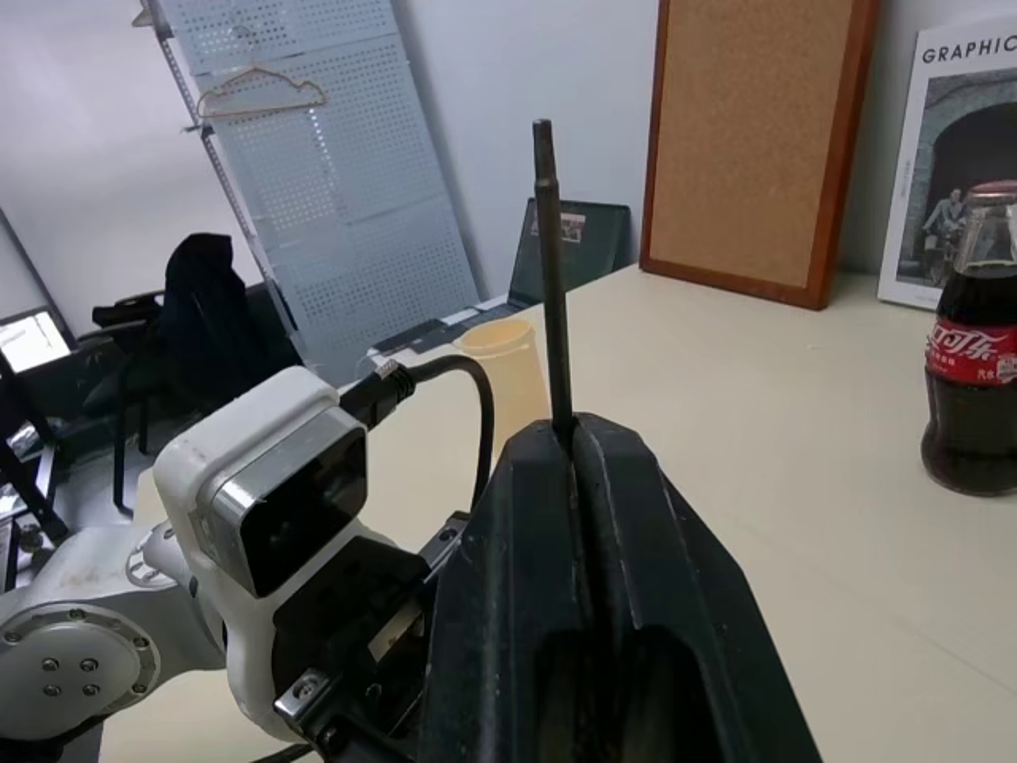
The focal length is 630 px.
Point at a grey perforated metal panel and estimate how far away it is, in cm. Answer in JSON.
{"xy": [317, 177], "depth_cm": 138.2}
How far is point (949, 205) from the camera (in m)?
0.530
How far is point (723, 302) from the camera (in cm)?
68.1
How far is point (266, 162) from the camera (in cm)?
133.7
